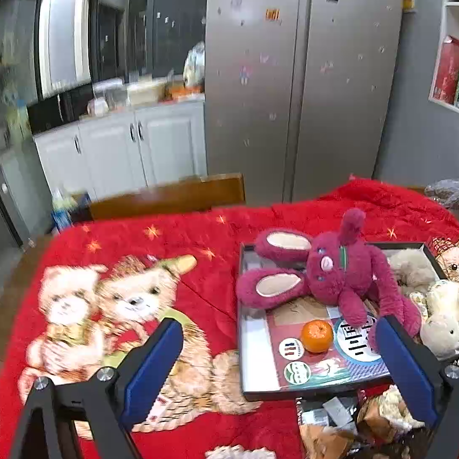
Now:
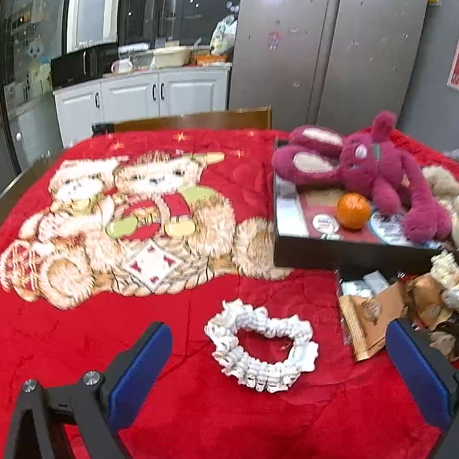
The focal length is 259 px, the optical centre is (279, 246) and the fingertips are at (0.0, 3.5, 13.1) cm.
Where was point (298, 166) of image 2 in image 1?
[262, 294]
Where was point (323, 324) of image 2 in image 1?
[286, 449]
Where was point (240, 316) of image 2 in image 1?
out of view
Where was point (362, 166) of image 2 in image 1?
[328, 279]
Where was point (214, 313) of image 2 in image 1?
out of view
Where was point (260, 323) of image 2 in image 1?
out of view
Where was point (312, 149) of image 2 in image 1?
[278, 260]
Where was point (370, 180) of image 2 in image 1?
[337, 293]
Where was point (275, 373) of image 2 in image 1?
out of view
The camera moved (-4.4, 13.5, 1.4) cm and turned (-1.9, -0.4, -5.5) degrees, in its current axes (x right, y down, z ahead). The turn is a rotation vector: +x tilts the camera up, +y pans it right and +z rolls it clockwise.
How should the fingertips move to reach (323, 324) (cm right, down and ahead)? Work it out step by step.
Match in image 1: (286, 449)
Lens distortion: too large to triangulate
Depth by eye ≈ 19.1 cm
Right of the camera ≈ 3.3 cm
Down from the camera ≈ 6.0 cm
From the fingertips = (right, down, depth) - fingertips = (3.3, 6.0, 19.1) - (0.0, 3.5, 13.1) = (3.3, 2.5, 6.0) cm
Between the fingers? no
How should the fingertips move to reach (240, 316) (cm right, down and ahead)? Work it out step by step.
Match in image 1: out of view, so can't triangulate
Depth by eye ≈ 15.8 cm
Right of the camera ≈ -2.5 cm
Down from the camera ≈ 4.4 cm
From the fingertips = (right, down, depth) - fingertips = (-2.5, 4.4, 15.8) - (0.0, 3.5, 13.1) = (-2.5, 0.9, 2.7) cm
Between the fingers? no
